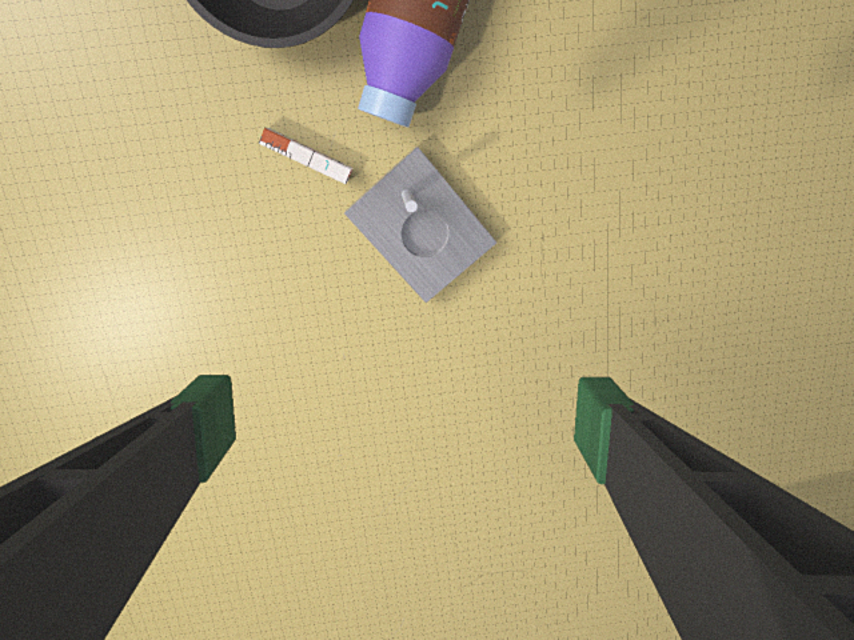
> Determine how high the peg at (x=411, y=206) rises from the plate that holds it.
59 mm.
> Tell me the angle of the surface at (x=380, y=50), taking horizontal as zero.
41 degrees.
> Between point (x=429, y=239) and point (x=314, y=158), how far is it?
84 mm.
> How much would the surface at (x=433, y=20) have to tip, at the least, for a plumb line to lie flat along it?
68 degrees.
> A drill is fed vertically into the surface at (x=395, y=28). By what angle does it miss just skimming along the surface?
73 degrees.
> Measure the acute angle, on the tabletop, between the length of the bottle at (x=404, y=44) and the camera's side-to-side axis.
71 degrees.
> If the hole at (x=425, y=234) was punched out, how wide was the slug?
29 mm.
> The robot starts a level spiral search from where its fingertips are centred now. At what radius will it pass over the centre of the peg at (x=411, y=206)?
39 mm.
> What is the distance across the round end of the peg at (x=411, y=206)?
6 mm.
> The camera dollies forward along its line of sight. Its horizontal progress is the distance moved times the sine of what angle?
19 degrees.
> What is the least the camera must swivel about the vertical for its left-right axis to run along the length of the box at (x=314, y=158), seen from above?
26 degrees.
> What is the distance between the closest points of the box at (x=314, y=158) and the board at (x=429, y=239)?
12 mm.
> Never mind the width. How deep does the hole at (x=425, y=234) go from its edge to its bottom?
8 mm.
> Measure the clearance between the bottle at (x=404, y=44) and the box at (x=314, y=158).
32 mm.
